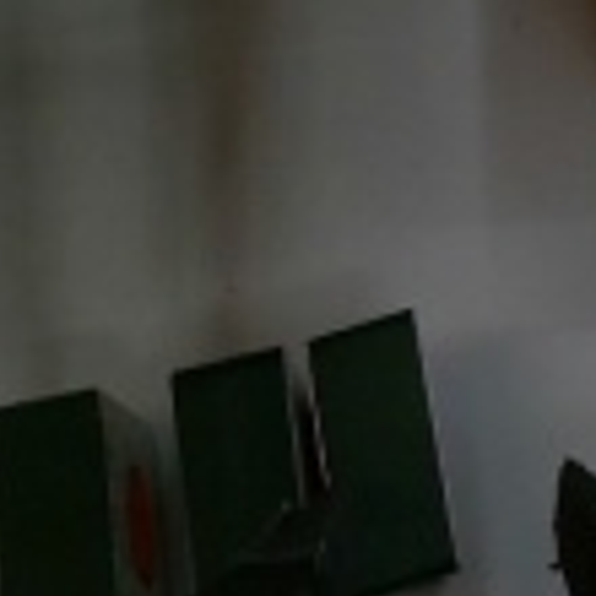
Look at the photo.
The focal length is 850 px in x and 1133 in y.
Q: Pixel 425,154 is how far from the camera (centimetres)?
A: About 19 centimetres.
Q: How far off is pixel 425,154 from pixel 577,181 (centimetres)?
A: About 3 centimetres.
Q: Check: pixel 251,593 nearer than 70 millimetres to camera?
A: No.
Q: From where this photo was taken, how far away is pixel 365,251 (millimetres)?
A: About 192 millimetres.
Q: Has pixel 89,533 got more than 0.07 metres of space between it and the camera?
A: Yes.
